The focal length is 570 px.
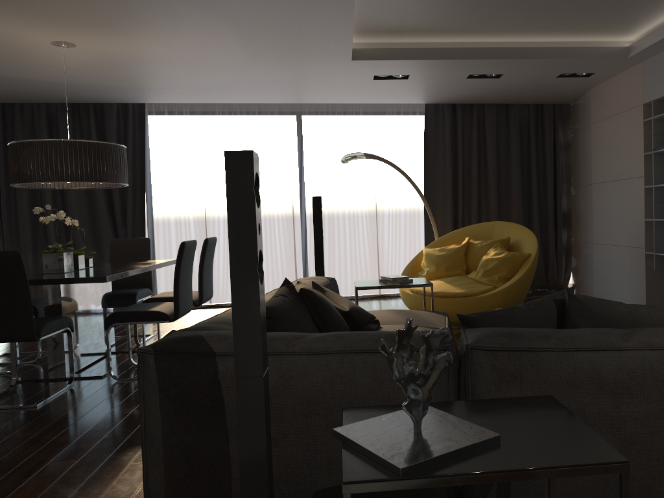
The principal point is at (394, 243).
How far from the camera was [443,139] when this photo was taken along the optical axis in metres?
7.39

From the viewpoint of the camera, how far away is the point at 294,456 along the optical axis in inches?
70.6

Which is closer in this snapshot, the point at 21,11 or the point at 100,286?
the point at 21,11

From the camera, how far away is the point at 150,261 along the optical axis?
5.11 meters

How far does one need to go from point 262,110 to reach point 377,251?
7.69ft

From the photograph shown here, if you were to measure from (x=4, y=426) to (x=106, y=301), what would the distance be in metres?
1.77

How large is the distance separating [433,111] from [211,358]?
19.6 ft

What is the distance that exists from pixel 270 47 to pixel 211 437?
362 centimetres

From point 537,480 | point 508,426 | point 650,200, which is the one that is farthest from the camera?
point 650,200

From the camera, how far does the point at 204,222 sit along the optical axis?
7222 mm

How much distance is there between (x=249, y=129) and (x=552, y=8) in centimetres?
421

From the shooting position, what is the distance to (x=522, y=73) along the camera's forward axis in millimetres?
5805

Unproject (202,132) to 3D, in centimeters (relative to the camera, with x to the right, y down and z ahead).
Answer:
(-242, -139, 718)

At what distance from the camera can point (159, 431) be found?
1.86 metres

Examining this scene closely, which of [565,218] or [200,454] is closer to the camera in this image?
[200,454]

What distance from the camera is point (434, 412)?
4.85 feet

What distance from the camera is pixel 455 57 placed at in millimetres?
5199

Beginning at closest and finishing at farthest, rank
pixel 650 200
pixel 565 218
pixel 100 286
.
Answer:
1. pixel 100 286
2. pixel 650 200
3. pixel 565 218

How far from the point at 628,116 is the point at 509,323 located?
4491mm

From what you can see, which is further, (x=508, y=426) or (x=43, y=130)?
(x=43, y=130)

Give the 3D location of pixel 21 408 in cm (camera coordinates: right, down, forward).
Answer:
(-227, 101, 346)

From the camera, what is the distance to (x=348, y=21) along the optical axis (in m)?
4.10

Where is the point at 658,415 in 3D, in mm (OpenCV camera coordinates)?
(790, 518, 1710)
